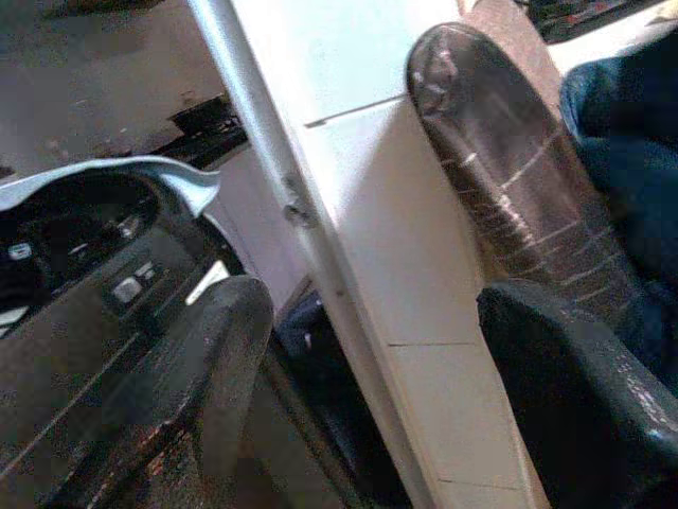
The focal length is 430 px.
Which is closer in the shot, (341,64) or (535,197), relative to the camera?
(535,197)

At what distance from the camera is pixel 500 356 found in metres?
0.094

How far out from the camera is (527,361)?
8.2cm

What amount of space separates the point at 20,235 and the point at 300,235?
0.296 meters

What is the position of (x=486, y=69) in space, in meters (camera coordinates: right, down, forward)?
(0.076, -0.098, 0.222)

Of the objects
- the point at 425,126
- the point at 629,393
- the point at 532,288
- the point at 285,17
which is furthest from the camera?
the point at 285,17

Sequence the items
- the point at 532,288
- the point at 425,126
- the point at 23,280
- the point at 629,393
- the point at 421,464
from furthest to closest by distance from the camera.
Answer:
the point at 421,464 → the point at 23,280 → the point at 425,126 → the point at 532,288 → the point at 629,393

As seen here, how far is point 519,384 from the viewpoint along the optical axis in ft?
0.283

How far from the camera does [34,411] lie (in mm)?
246

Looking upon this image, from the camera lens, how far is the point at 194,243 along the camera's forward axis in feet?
1.268

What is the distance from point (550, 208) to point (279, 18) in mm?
268

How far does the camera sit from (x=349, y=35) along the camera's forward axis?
34.9 centimetres

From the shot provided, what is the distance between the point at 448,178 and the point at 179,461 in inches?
8.78

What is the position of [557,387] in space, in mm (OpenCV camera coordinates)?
(36, 21, 72)

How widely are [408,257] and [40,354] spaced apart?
319 millimetres

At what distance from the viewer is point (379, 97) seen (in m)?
0.369

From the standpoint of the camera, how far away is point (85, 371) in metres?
0.274

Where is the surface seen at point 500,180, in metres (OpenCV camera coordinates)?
(0.088, -0.043, 0.235)

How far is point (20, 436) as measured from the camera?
0.781 feet

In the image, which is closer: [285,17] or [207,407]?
[207,407]

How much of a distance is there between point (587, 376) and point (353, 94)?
1.151 ft

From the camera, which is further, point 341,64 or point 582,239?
point 341,64

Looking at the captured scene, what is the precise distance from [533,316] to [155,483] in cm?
6.5
